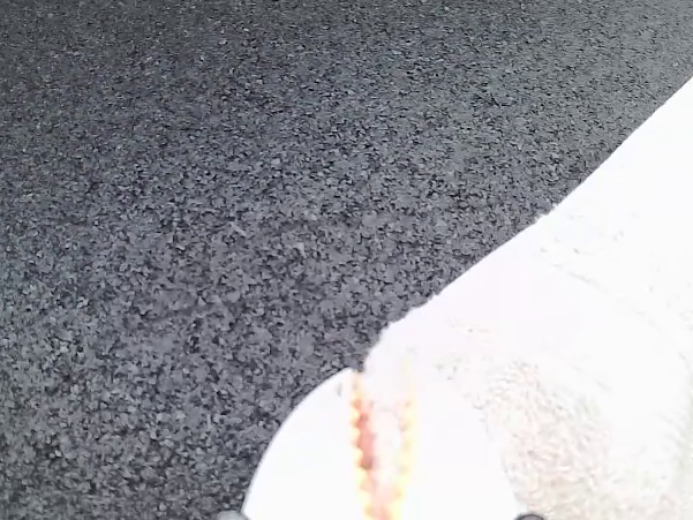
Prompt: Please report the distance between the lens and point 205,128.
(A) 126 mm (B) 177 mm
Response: B

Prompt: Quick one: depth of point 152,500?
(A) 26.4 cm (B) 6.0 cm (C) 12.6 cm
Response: C

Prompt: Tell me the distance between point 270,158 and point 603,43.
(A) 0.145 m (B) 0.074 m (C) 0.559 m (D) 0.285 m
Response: A

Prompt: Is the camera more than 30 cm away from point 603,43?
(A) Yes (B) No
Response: B

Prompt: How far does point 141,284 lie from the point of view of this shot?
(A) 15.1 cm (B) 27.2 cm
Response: A

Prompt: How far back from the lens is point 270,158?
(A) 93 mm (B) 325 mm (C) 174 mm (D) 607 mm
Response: C

